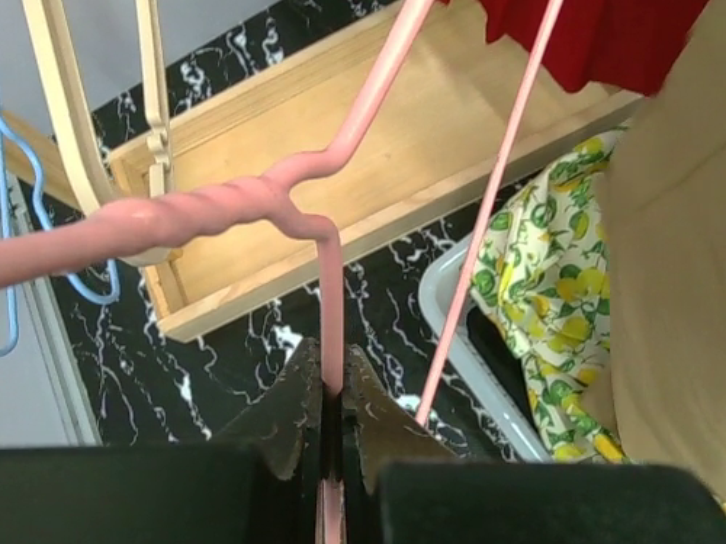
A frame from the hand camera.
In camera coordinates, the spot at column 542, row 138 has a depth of 56.3 cm.
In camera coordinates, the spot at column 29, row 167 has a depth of 41.6 cm.
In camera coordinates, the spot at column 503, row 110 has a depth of 62.3 cm.
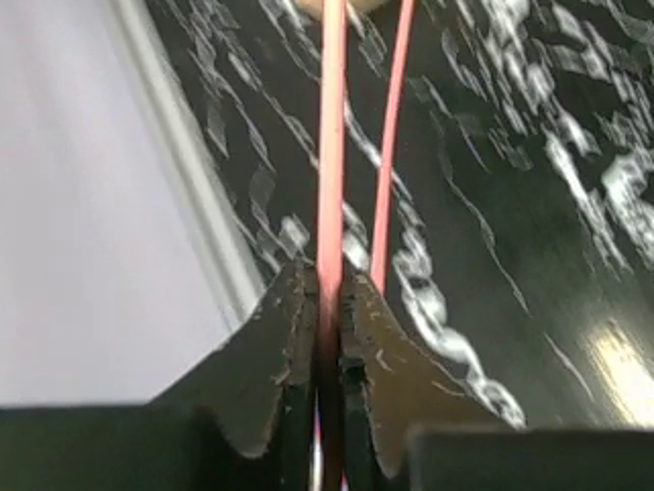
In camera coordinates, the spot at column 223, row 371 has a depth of 9.6 cm.
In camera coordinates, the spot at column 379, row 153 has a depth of 51.2 cm.
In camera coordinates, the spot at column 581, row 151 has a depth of 45.4 cm.
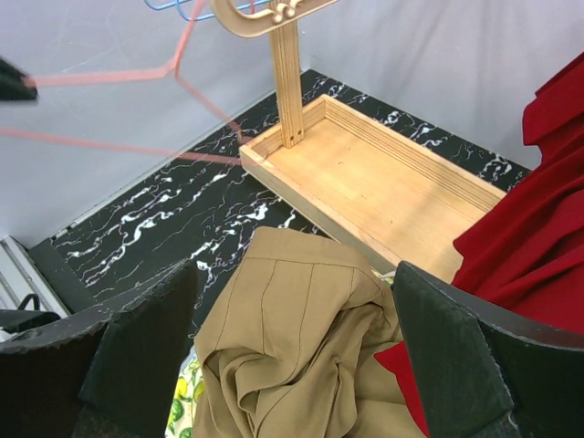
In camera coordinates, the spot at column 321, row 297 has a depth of 33.3 cm.
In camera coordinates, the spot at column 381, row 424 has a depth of 30.9 cm.
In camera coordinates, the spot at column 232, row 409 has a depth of 31.5 cm.
